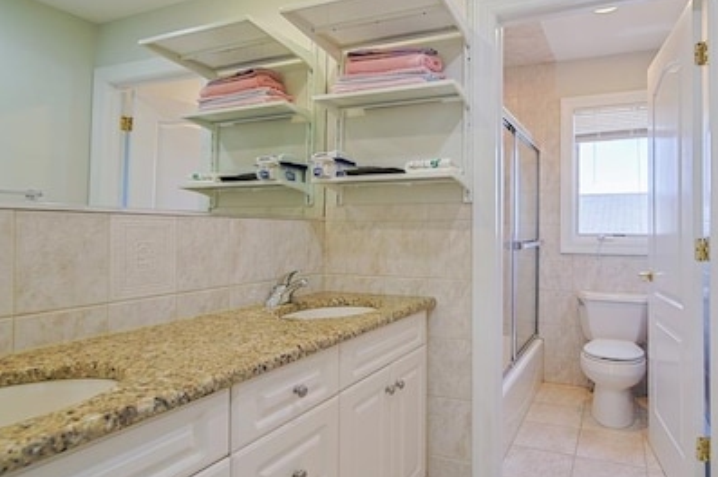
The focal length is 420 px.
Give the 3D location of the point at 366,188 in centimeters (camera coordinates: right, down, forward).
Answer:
(6, -24, 201)

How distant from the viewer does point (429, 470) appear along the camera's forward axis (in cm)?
188

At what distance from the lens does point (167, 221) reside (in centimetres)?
148

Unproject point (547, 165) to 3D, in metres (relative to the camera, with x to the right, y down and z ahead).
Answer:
(1.50, -0.58, 3.09)

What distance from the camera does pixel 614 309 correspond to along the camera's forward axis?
2.62 m

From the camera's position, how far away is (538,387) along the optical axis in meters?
2.95

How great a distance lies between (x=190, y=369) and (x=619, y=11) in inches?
113

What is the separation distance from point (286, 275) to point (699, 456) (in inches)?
68.9

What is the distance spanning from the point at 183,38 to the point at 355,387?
4.31 feet

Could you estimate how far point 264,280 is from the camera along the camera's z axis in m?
1.82

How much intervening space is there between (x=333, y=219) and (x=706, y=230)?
1.57 metres

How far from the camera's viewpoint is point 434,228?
1.84 m

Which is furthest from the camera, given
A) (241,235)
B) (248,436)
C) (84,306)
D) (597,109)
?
(597,109)

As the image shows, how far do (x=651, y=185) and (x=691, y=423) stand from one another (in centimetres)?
123

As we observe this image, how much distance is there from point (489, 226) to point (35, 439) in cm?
148

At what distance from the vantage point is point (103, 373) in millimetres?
1050

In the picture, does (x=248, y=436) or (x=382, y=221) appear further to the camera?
(x=382, y=221)

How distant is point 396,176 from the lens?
5.57 feet

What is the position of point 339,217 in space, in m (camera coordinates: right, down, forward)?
(-0.07, -0.11, 2.09)

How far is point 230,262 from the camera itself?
5.54 feet

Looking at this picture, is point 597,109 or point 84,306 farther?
point 597,109

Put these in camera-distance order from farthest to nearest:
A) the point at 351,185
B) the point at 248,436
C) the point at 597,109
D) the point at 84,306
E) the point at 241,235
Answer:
the point at 597,109, the point at 351,185, the point at 241,235, the point at 84,306, the point at 248,436

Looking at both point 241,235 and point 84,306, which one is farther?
point 241,235
